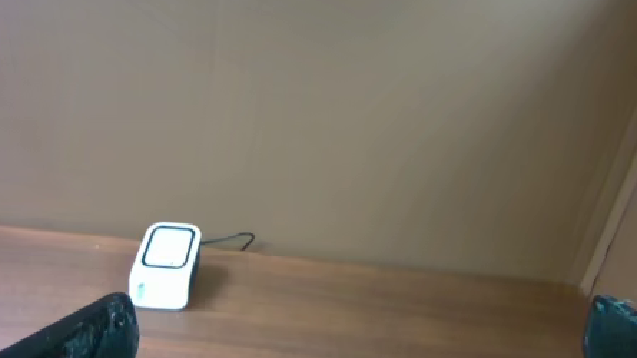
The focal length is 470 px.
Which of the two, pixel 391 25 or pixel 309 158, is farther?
pixel 309 158

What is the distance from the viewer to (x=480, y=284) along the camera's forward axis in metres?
0.898

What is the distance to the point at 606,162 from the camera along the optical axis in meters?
0.825

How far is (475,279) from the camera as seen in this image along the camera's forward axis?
91.1 cm

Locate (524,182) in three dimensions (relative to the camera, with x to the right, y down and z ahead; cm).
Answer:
(39.3, 0.7, 85.3)

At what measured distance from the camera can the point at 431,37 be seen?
2.430 feet

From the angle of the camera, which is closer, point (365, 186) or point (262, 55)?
point (262, 55)

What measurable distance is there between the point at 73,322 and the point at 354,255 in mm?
875

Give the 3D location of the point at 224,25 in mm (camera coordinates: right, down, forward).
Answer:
(-152, -250, 753)

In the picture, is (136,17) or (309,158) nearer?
(136,17)

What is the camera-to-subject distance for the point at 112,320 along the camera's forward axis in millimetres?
92

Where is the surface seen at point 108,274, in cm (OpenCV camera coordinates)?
(-35.6, 16.1, 83.7)

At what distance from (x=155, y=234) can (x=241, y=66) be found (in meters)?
0.313

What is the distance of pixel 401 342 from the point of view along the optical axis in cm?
75.1

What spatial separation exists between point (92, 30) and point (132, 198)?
1.015 feet

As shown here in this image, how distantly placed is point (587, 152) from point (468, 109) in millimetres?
248

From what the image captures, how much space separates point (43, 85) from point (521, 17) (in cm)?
81.0

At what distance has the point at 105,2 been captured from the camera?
0.748 metres

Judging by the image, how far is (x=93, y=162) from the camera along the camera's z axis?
0.878 m

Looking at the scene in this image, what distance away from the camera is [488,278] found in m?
0.919

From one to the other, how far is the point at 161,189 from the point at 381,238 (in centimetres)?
42.9
